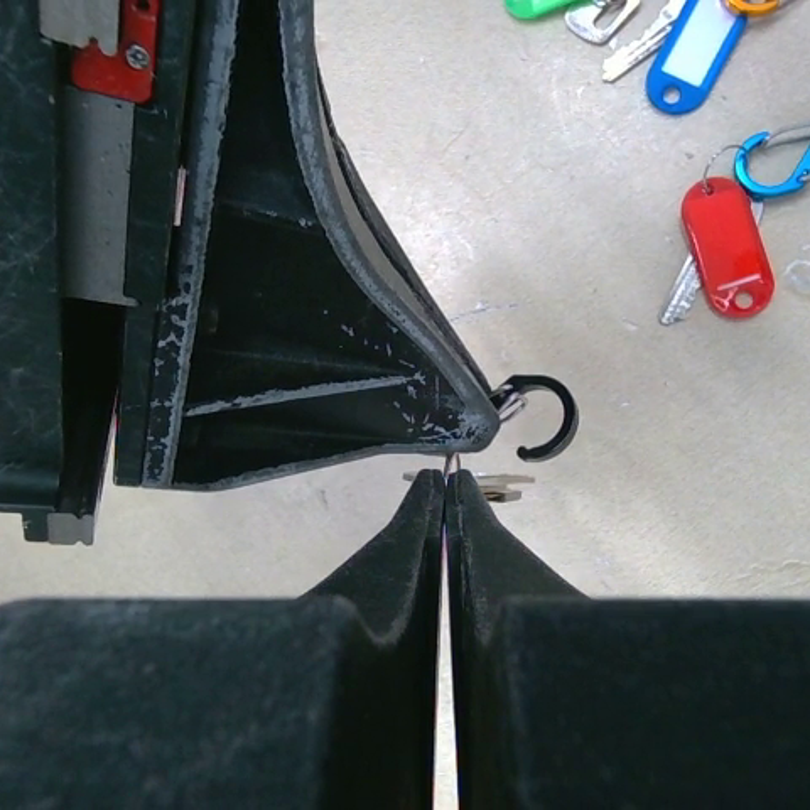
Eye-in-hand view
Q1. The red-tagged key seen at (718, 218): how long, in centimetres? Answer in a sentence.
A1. End to end, the red-tagged key seen at (718, 218) spans about 4.8 centimetres.

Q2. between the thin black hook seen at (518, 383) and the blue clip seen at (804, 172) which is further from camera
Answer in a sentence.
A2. Of the pair the thin black hook seen at (518, 383) and the blue clip seen at (804, 172), the one farther out is the blue clip.

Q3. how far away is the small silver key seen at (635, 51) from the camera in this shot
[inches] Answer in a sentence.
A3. The distance between the lens and the small silver key seen at (635, 51) is 9.3 inches.

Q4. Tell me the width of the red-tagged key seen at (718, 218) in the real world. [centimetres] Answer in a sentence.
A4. The red-tagged key seen at (718, 218) measures 2.2 centimetres across.

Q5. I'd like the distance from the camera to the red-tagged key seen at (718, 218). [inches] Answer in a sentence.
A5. The red-tagged key seen at (718, 218) is at a depth of 8.8 inches.

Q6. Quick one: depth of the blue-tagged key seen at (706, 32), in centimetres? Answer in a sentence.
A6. The estimated depth of the blue-tagged key seen at (706, 32) from the camera is 22.8 centimetres.

